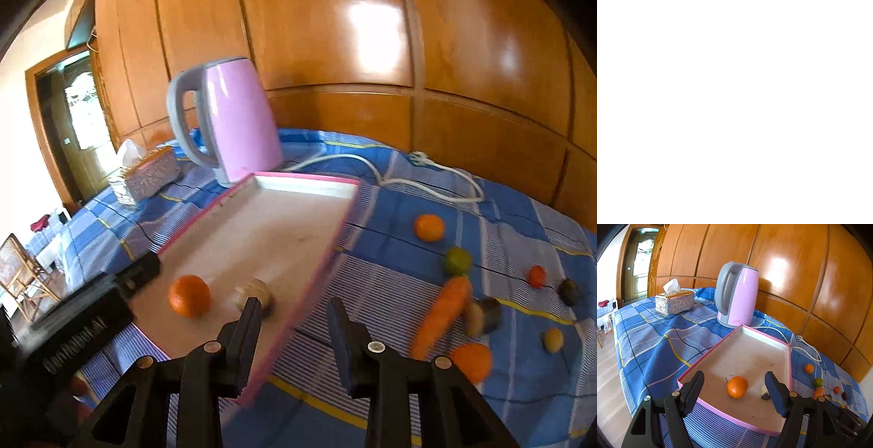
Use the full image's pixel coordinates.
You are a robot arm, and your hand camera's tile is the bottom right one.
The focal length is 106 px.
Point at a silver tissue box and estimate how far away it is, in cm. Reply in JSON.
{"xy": [674, 303], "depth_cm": 36.6}
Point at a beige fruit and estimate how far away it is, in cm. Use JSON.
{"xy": [763, 393], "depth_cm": 18.4}
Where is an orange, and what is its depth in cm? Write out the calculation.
Location: (736, 387)
Opposite edges: (727, 382), (746, 391)
Span in pixels = sqrt((746 - 727)^2 + (391 - 382)^2) = 21 px
Actual span: about 3.4 cm
Depth = focal length * actual span / span in pixels = 106 * 3.4 / 21 = 17.2 cm
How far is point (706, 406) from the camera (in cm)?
13.4
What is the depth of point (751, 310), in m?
0.388
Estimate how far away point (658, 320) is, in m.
0.353
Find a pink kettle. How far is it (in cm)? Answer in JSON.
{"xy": [737, 296], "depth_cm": 33.1}
